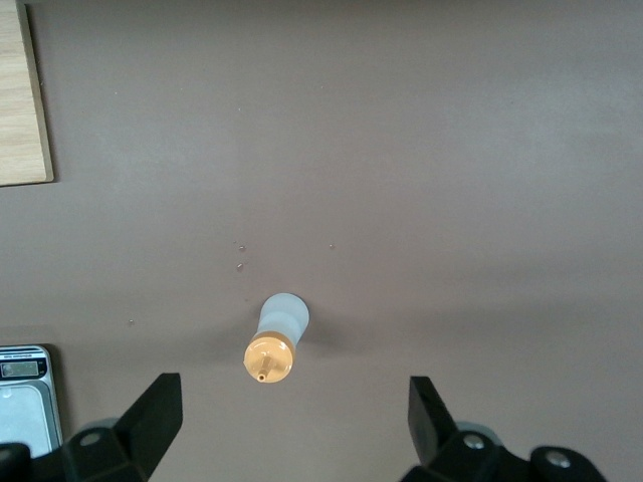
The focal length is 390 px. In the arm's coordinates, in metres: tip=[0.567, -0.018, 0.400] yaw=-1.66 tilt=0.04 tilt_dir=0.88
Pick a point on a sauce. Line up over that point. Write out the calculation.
Sauce: at (276, 342)
Where the gripper would land: (322, 257)
Error right in the picture ≈ -0.045 m
Error up in the picture ≈ -0.070 m
Picture right, in the arm's axes = (cos(yaw), sin(yaw)) = (cos(-1.66), sin(-1.66)) = (-0.089, -0.996)
Picture up, in the arm's axes = (-sin(yaw), cos(yaw)) = (0.996, -0.089)
Move = error right * picture right + error up * picture up = -0.045 * (-0.089, -0.996) + (-0.070) * (0.996, -0.089) = (-0.066, 0.051) m
Goal = tip + move = (0.567, -0.018) + (-0.066, 0.051) = (0.501, 0.033) m
Distance to move = sqrt((-0.066)^2 + 0.051^2) = 0.083 m
Lined up before moving (within 0.02 m)? 0.083 >= 0.02, so no
